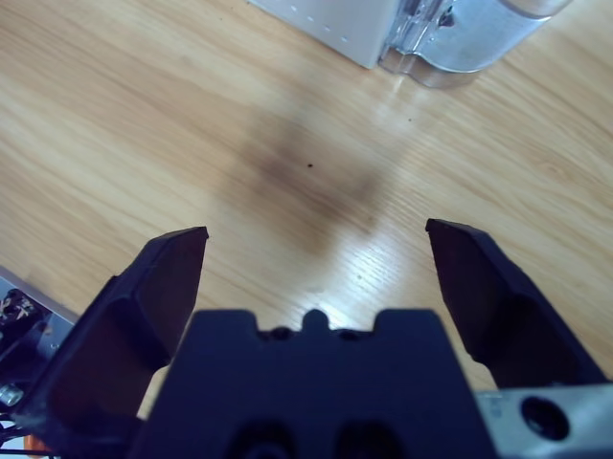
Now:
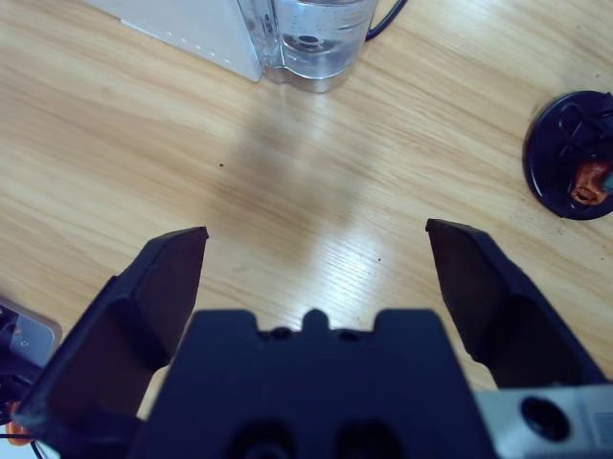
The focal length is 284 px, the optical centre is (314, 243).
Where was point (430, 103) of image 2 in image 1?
[574, 117]
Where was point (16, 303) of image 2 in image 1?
[52, 299]
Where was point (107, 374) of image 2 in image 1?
on the gripper
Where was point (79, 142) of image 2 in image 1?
[146, 119]
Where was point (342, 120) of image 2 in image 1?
[465, 124]
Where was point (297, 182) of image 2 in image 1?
[399, 194]
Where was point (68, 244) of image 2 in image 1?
[119, 237]
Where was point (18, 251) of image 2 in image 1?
[60, 238]
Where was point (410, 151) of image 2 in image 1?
[543, 172]
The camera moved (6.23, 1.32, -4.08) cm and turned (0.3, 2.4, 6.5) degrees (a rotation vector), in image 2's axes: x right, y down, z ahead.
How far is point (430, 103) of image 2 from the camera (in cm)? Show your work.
Same point in image 1: (574, 117)
Lens distortion: too large to triangulate
Depth ≈ 24.1 cm
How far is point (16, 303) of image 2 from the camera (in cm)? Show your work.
Same point in image 1: (52, 299)
Lens distortion: too large to triangulate
Depth ≈ 25.6 cm
